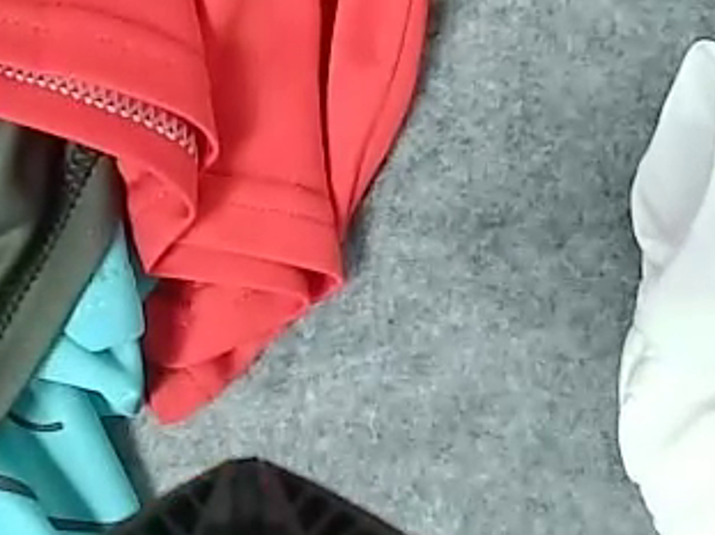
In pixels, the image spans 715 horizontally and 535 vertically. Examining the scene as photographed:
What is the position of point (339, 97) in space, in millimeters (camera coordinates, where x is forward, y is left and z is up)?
(239, 4, 39)

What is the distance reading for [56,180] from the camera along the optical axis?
0.729 ft

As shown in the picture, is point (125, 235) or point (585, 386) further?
point (585, 386)

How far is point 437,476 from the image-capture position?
254 millimetres

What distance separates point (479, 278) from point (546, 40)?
2.34 inches

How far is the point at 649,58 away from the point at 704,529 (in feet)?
0.363

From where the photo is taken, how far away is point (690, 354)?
0.234m

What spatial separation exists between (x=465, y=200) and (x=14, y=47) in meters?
0.109

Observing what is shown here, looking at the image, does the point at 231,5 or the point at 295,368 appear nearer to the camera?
the point at 231,5

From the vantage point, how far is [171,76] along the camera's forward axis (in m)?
0.214

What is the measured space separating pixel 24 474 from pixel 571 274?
0.139 meters

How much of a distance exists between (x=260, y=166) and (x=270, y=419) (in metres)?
0.065

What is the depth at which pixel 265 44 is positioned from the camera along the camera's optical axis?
0.235m

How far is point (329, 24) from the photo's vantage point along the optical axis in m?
0.244

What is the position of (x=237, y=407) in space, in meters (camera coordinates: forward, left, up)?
(0.257, 0.030, -0.035)

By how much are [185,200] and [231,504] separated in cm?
10.9

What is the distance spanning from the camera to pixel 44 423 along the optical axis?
0.243m

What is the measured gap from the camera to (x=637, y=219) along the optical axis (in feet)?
0.804

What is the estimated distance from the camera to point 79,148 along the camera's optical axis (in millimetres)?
224

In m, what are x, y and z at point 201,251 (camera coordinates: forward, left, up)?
(0.232, 0.035, 0.004)

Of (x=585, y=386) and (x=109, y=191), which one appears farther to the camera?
(x=585, y=386)
